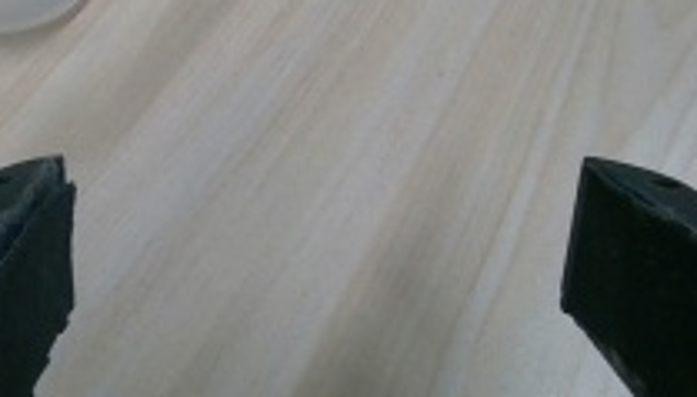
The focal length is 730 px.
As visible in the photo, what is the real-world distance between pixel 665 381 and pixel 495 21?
0.116 m

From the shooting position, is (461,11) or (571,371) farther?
(461,11)

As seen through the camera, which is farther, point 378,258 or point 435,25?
point 435,25

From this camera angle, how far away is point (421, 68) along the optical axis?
0.175 meters

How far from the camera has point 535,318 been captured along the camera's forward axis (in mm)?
153

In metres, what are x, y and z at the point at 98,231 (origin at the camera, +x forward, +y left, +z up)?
(0.147, 0.052, -0.007)

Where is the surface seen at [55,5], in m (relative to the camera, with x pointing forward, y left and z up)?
(0.157, 0.067, 0.044)

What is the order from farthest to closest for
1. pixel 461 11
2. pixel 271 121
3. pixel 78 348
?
pixel 461 11 → pixel 271 121 → pixel 78 348

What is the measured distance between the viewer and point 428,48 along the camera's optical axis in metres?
0.178

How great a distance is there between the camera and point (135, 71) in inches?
6.46

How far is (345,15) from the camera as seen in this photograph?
0.179 meters

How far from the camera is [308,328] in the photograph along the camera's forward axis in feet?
0.476

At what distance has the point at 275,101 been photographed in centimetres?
16.6

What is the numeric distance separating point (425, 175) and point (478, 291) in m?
0.028

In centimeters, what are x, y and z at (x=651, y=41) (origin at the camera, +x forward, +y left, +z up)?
(18.7, -7.4, 3.9)

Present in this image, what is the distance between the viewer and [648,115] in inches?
6.98

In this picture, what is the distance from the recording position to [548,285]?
0.512 ft

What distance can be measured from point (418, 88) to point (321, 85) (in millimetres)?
23

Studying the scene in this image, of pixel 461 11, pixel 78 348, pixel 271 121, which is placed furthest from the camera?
pixel 461 11

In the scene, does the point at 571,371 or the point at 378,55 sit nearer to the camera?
the point at 571,371

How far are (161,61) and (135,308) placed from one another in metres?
0.060

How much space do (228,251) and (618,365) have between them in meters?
0.080

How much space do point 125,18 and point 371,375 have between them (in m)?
0.101
